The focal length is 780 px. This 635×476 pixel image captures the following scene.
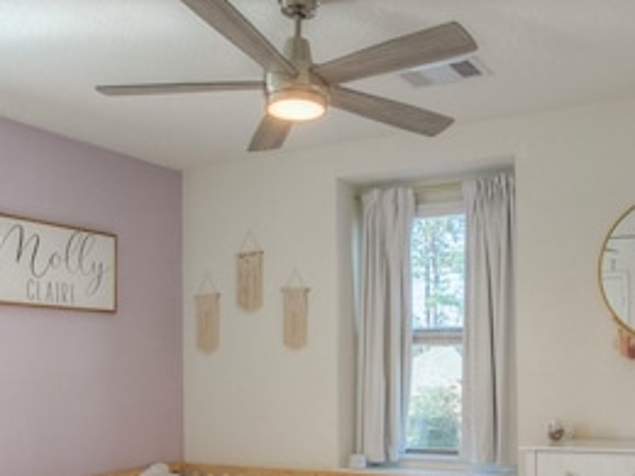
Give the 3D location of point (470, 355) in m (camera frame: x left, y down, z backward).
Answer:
(-0.84, 0.65, -4.19)

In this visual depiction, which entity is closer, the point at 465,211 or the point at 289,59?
the point at 289,59

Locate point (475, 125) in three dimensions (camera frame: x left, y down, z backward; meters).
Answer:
(-0.84, -0.57, -4.14)

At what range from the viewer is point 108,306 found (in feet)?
15.0

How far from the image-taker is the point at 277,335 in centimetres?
472

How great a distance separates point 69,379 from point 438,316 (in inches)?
80.6

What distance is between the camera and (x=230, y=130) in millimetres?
4330

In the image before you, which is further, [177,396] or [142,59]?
[177,396]

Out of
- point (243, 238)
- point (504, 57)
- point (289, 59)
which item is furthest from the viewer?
point (243, 238)

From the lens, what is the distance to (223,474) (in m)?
4.74

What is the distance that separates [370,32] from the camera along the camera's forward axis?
303cm

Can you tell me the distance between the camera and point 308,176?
470 cm

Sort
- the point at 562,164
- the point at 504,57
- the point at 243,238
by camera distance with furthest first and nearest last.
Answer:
the point at 243,238, the point at 562,164, the point at 504,57

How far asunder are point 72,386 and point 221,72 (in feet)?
6.39

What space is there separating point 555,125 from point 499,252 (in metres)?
0.71

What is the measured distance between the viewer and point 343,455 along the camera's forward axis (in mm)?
4416

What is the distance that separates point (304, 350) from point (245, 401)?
1.73 feet

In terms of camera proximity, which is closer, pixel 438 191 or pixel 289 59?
pixel 289 59

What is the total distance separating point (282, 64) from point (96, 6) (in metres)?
0.83

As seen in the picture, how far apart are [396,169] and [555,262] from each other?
1037mm

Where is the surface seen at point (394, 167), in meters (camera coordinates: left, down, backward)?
(-0.44, -0.37, -4.38)

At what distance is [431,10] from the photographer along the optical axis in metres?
2.85

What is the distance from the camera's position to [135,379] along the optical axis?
470cm
